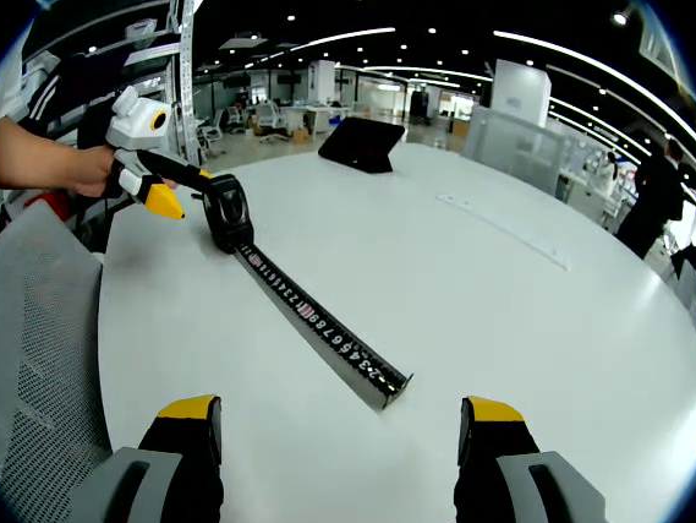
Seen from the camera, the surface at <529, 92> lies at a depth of 293.5 cm.
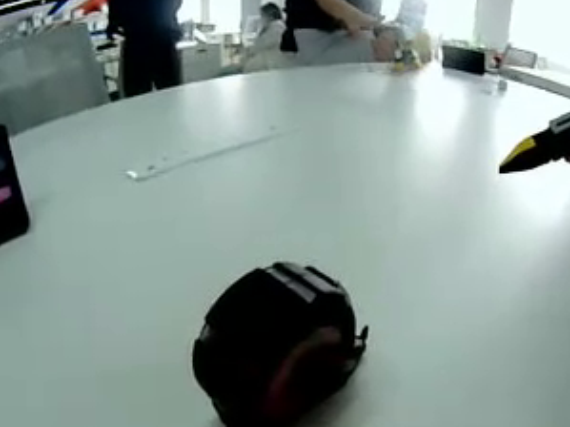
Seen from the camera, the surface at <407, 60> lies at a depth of 160.2 cm.
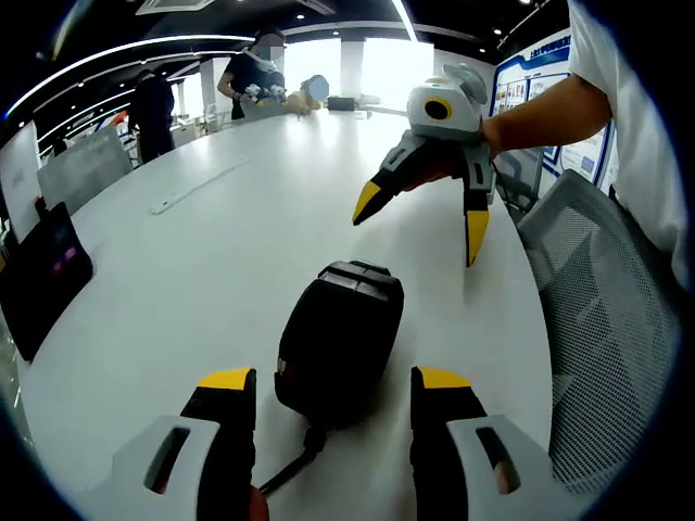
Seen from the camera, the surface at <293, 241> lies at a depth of 26.3 cm.
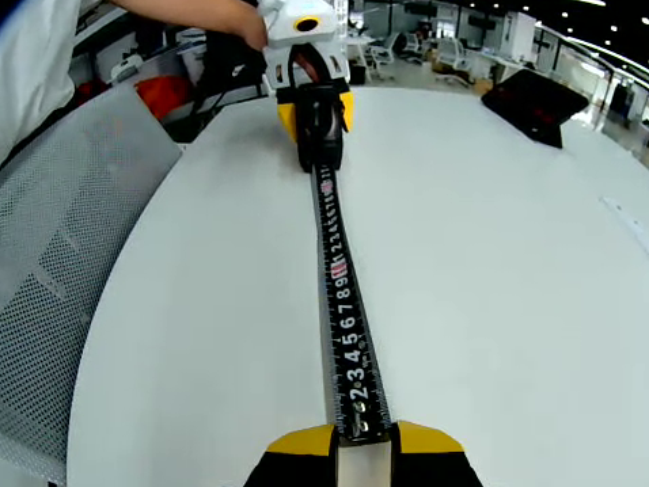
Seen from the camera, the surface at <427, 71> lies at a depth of 380.4 cm.
